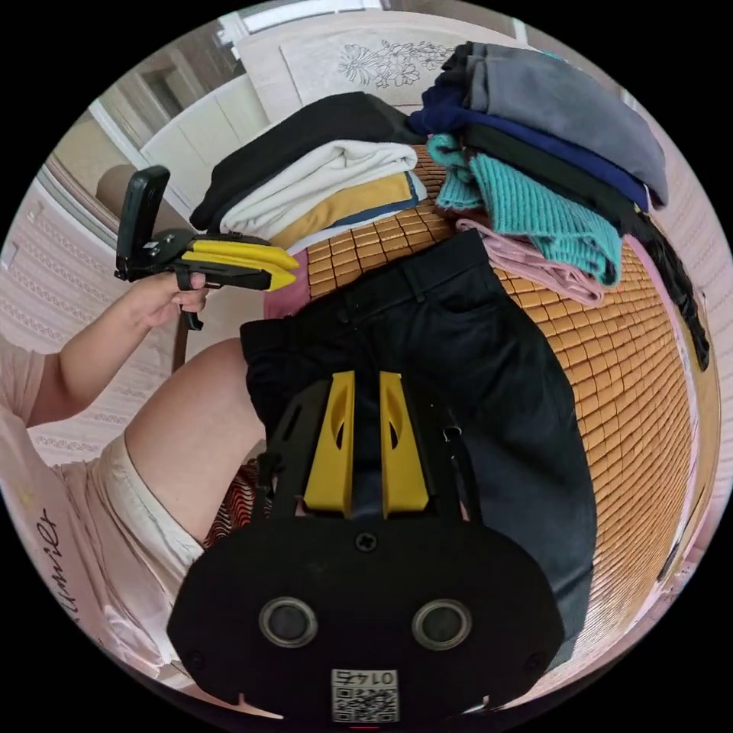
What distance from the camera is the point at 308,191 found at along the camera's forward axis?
21.3 cm

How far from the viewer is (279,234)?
269 mm

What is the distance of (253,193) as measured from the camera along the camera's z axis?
0.188 meters

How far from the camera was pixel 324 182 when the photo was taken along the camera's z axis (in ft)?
0.673

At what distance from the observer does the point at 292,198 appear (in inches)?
8.54

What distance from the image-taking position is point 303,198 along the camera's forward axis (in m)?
0.227

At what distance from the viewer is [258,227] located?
0.789 ft

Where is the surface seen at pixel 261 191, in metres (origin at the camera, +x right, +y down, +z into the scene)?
(-0.127, -0.222, 0.189)

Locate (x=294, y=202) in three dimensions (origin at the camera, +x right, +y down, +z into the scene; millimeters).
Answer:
(-95, -230, 229)

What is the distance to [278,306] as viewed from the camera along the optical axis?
0.995 ft

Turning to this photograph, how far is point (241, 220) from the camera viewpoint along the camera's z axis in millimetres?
217
